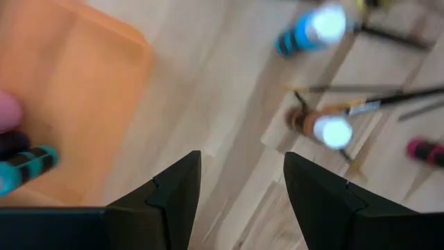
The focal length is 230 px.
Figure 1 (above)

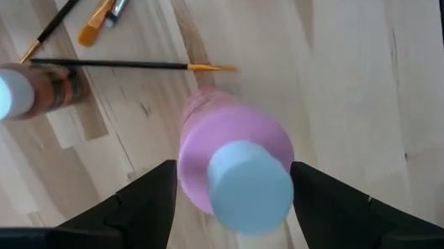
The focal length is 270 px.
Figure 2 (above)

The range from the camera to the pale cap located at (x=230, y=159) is 0.082 m.
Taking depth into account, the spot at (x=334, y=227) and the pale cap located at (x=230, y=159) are 0.034 m apart.
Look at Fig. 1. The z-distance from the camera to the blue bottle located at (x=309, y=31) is 0.196 m.
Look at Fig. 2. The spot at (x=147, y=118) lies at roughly 0.239 m from the camera.
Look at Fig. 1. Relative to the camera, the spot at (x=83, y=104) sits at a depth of 0.276 m.
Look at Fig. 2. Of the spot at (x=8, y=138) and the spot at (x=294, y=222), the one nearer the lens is the spot at (x=8, y=138).
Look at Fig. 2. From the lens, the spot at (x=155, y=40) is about 0.227 m away.
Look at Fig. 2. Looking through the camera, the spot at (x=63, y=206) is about 0.244 m away.
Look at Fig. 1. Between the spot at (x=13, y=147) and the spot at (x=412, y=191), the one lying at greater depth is the spot at (x=412, y=191).
